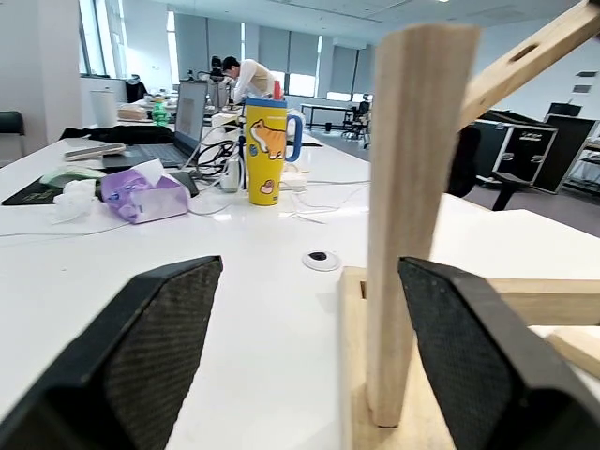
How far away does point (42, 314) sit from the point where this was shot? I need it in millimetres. 288 millimetres
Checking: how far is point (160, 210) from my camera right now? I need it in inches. 20.4 inches
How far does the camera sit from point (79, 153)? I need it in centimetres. 85.2 centimetres
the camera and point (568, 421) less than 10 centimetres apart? Yes
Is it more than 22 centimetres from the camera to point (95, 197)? Yes
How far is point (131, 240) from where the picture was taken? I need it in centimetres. 44.1 centimetres
